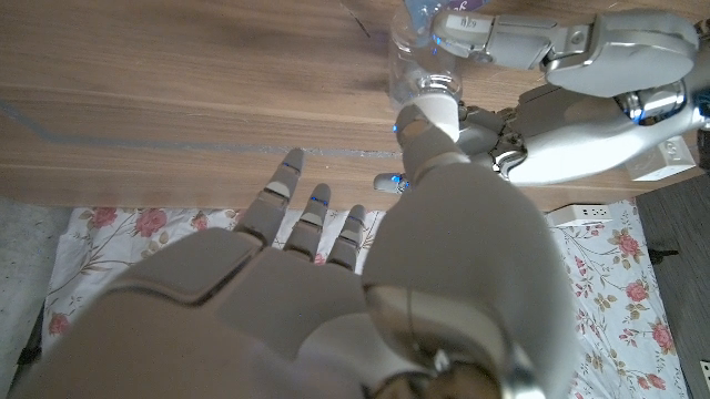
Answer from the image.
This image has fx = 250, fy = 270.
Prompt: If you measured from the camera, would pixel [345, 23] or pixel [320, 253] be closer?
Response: pixel [345, 23]

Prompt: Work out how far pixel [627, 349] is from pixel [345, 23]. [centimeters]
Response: 107.5 centimeters

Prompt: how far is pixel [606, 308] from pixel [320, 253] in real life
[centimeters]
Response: 86.9 centimeters

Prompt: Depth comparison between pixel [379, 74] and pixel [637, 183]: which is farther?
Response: pixel [637, 183]

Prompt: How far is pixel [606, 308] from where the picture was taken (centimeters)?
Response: 74.2 centimeters

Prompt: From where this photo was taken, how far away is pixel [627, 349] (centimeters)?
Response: 71.6 centimeters

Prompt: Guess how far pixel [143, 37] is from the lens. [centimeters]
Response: 21.3 centimeters

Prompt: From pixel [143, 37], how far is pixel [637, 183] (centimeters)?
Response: 99.1 centimeters

